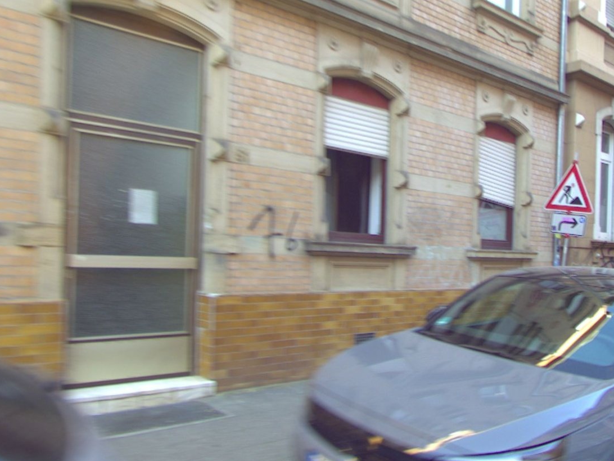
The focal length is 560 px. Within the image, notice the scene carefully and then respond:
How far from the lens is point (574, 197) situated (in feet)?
27.8

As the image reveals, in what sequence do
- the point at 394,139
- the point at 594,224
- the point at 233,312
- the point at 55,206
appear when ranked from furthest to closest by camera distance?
the point at 594,224 > the point at 394,139 > the point at 233,312 > the point at 55,206

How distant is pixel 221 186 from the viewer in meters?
5.49

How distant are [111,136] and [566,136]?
23.1 feet

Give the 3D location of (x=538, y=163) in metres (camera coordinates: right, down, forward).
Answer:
(3.74, -1.04, 8.81)

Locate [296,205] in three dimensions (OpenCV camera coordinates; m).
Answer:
(-0.10, -0.26, 6.08)

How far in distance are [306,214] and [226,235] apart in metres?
1.00

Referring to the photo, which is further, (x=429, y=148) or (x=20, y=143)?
(x=429, y=148)

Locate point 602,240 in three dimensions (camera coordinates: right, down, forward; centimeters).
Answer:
(528, 17, 960)

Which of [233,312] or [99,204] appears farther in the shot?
[233,312]

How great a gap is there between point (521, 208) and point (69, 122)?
6591mm

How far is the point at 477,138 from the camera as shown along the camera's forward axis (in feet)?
25.8

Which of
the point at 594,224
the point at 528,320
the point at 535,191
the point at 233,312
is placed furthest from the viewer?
the point at 594,224

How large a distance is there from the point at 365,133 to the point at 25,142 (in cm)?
374

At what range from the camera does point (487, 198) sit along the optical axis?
889 cm

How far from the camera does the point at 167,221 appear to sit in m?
5.36

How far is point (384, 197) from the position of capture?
7075 millimetres

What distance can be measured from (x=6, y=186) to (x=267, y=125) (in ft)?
8.02

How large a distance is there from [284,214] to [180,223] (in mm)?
1099

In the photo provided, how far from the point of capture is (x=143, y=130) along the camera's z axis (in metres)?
5.26

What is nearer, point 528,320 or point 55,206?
point 528,320

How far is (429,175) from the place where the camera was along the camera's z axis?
24.0 feet

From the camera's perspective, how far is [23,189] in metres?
4.58
